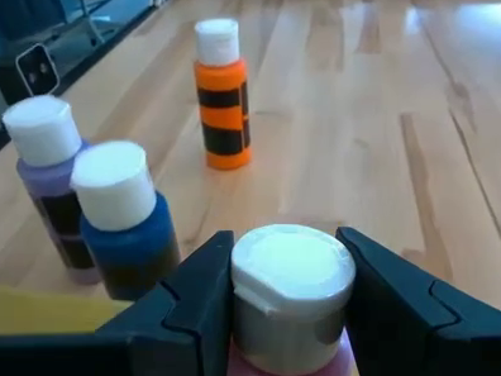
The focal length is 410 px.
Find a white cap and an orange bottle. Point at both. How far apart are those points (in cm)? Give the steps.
White cap: pixel (111, 182), depth ≈ 13.3 cm
Orange bottle: pixel (219, 63), depth ≈ 25.2 cm
Difference across the image ≈ 7.6 cm
Depth difference = 25.2 − 13.3 = 11.9 cm
Distance = √(difference across the image² + depth difference²) = √(7.6² + 11.9²) = 14.1 cm
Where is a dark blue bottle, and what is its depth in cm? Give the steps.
Position in the image: (125, 222)
Edge pixels: (82, 236), (164, 200)
Apparent size = √((164 − 82)² + (236 − 200)²) = 90 px
Actual size ≈ 3.2 cm
Depth = focal length × actual size ÷ apparent size = 410 × 3.2 ÷ 90 = 14.6 cm
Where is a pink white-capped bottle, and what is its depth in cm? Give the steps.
Position in the image: (291, 261)
Edge pixels: (235, 316), (343, 322)
Apparent size = √((343 − 235)² + (322 − 316)²) = 108 px
Actual size ≈ 2.2 cm
Depth = focal length × actual size ÷ apparent size = 410 × 2.2 ÷ 108 = 8.4 cm
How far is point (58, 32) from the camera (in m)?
2.97
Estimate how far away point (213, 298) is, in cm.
7.1
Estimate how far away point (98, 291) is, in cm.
22.0
